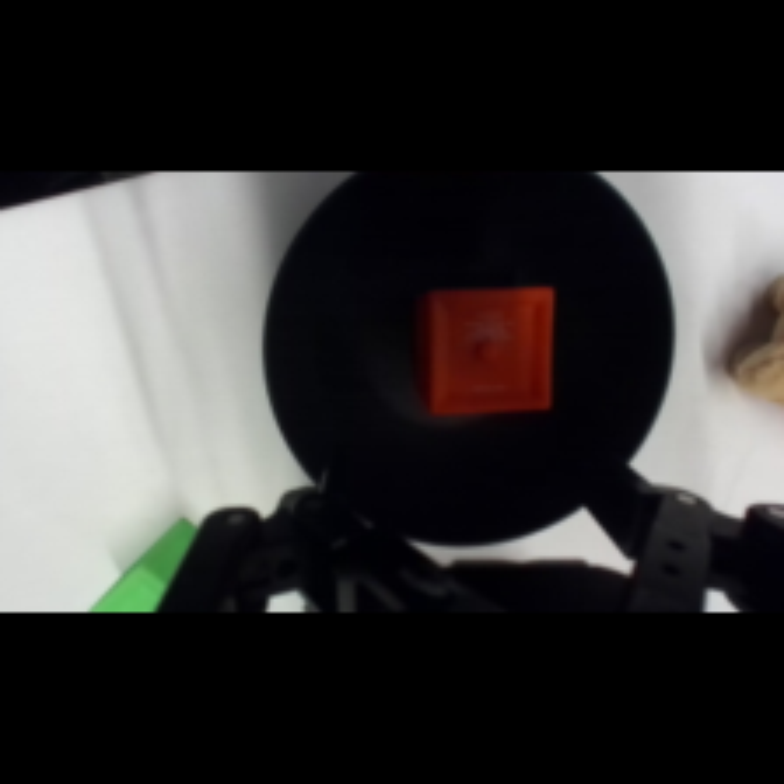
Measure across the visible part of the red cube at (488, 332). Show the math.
Real span ≈ 5.4 cm
Opposite edges: (488, 288), (488, 411)
Apparent span = 411 - 288 = 123 px
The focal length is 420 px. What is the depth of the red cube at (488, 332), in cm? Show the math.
Depth = focal length × real span / apparent span = 420 × 5.4 / 123 = 18.4 cm
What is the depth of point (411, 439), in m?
0.240
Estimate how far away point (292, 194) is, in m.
0.222
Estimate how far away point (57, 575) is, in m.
0.253
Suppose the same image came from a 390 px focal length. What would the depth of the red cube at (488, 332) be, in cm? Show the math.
Depth = focal length × real span / apparent span = 390 × 5.4 / 123 = 17.1 cm
